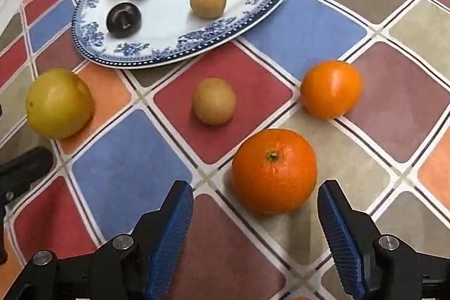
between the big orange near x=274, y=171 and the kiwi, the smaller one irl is the kiwi.
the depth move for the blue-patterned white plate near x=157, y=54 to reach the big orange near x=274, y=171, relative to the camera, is closer
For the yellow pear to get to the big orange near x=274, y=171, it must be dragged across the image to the right.
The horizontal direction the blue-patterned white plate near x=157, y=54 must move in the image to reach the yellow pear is left.
